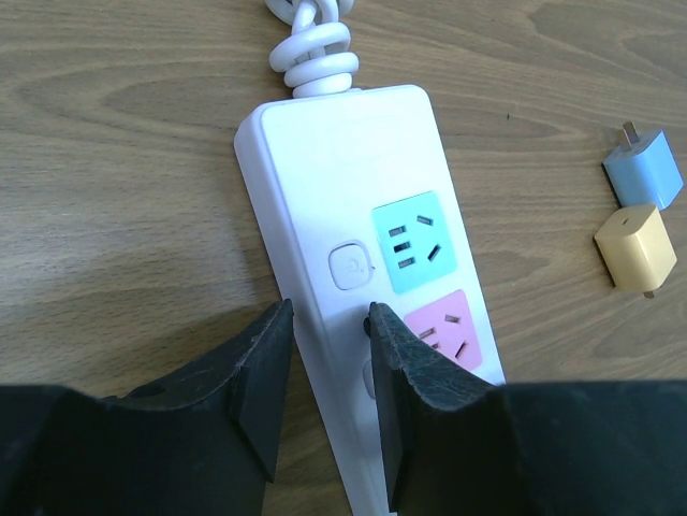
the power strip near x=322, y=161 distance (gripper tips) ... 52 mm.
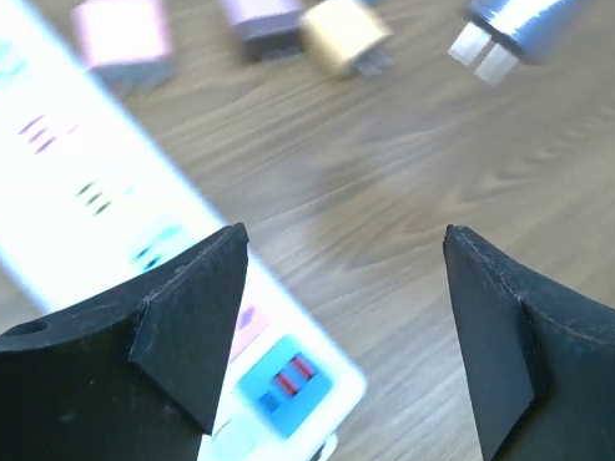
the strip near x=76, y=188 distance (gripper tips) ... 151 mm.
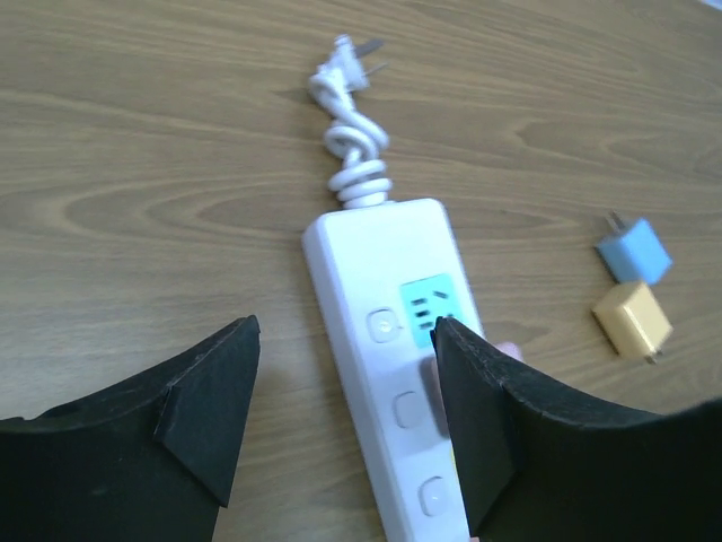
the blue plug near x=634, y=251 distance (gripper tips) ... 273 mm.
